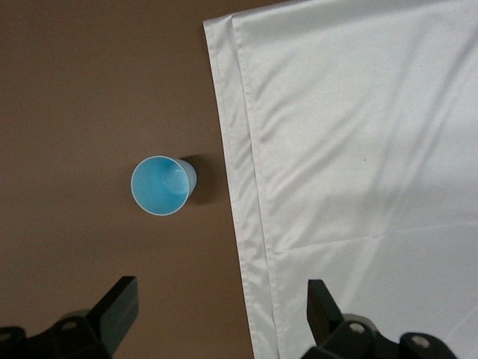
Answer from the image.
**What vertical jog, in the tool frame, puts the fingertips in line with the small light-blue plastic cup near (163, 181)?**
up: 4.0 centimetres

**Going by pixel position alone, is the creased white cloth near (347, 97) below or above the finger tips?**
above

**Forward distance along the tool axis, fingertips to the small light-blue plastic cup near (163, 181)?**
28.4 centimetres

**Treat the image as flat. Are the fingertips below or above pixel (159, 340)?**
above

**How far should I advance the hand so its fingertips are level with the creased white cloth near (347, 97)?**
25.8 centimetres

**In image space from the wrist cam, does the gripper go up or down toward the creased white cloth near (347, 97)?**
up

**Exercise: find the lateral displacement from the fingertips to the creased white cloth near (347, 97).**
right: 16.0 centimetres

